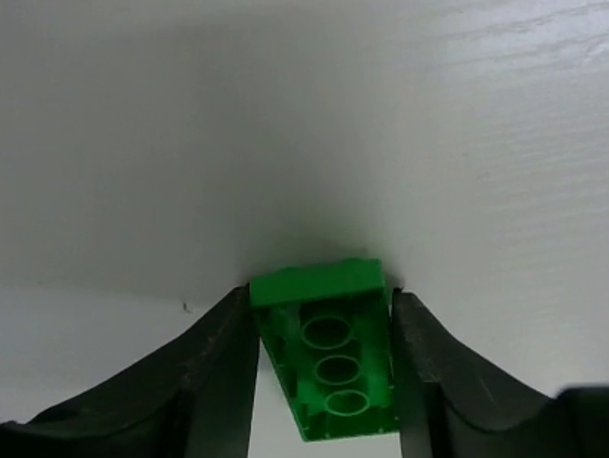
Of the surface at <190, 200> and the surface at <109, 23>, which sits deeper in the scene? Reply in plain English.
The surface at <190, 200>, by depth.

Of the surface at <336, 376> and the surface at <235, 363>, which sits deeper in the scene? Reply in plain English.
The surface at <336, 376>, by depth.

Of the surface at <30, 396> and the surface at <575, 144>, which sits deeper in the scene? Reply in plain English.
The surface at <30, 396>, by depth.

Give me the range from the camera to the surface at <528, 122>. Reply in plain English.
Depth: 11.6 centimeters.

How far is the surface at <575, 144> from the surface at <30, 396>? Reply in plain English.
I get 16.5 centimeters.

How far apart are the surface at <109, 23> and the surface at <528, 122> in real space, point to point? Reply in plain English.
Just about 8.2 centimeters.

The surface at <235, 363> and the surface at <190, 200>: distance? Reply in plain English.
Just about 3.6 centimeters.

